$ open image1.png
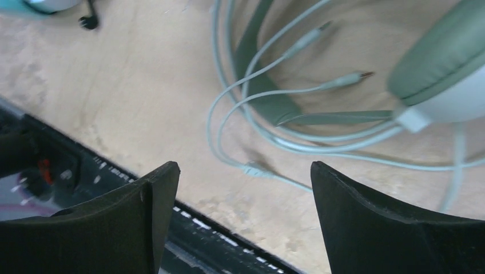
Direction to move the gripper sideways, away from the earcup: left.
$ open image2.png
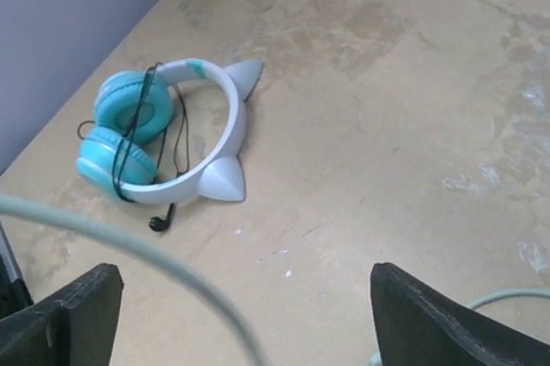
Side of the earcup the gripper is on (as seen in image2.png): right
